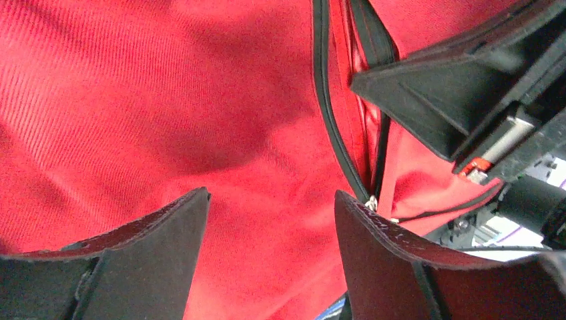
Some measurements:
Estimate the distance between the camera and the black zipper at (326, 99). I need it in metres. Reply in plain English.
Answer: The black zipper at (326, 99) sits 0.186 m from the camera.
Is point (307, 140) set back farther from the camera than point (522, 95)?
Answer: Yes.
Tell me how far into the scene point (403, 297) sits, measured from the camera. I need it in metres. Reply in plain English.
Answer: From the lens, point (403, 297) is about 0.065 m away.
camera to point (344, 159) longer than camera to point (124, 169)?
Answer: Yes.
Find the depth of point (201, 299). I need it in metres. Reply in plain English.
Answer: The camera is separated from point (201, 299) by 0.179 m.
